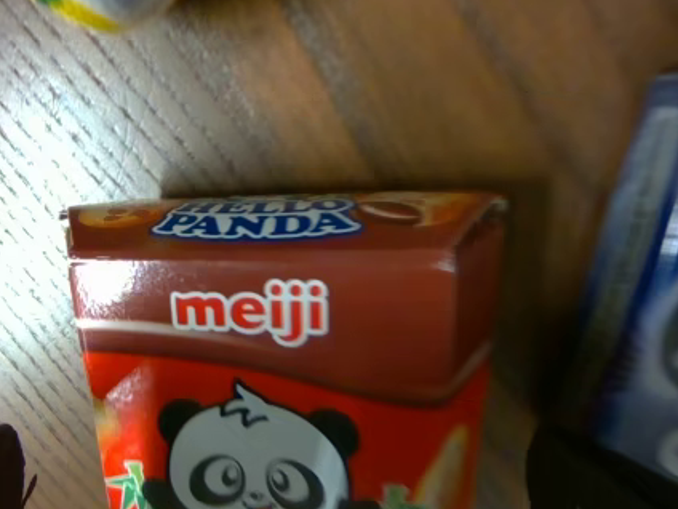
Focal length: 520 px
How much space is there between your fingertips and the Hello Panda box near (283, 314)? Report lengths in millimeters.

35 mm.

